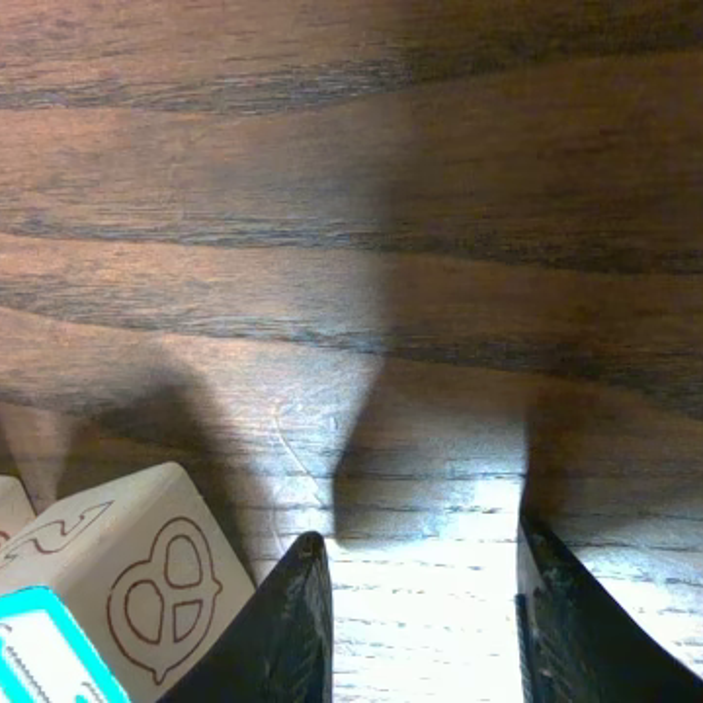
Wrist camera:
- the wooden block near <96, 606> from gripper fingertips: 0.04 meters
